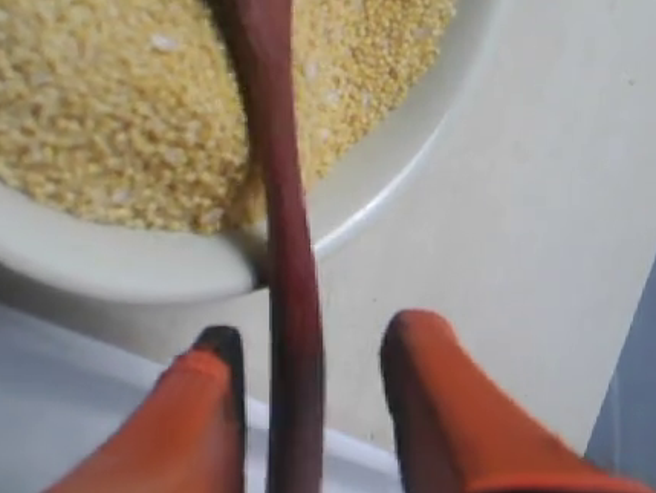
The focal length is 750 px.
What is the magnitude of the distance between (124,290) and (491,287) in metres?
0.197

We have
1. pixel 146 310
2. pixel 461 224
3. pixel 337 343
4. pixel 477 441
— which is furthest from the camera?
pixel 461 224

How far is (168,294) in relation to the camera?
0.378ft

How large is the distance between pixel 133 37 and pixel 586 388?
0.317 meters

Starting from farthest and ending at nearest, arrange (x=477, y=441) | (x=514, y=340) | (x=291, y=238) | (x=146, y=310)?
1. (x=514, y=340)
2. (x=146, y=310)
3. (x=291, y=238)
4. (x=477, y=441)

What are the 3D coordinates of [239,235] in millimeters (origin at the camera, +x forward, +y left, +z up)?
(127, 15, 2)

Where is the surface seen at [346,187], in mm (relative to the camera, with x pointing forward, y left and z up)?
(143, -4, 11)

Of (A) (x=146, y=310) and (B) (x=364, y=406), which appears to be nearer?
(A) (x=146, y=310)

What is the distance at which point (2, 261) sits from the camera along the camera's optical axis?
0.095 metres

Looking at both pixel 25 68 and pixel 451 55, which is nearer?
pixel 25 68

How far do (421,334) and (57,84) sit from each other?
0.204 ft

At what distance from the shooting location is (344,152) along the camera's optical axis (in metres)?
0.145

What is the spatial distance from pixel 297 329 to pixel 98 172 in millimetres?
41

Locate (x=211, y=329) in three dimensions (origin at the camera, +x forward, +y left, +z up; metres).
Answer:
(0.117, 0.018, -0.013)

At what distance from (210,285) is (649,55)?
258 millimetres

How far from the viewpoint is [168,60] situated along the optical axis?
0.356 feet

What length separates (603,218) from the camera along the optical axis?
0.327 metres

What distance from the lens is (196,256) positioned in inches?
4.74

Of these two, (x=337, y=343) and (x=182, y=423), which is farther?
(x=337, y=343)

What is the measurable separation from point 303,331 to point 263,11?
0.170 feet

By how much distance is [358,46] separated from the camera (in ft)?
0.462

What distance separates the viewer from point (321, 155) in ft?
0.463

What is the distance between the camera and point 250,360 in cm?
21.1
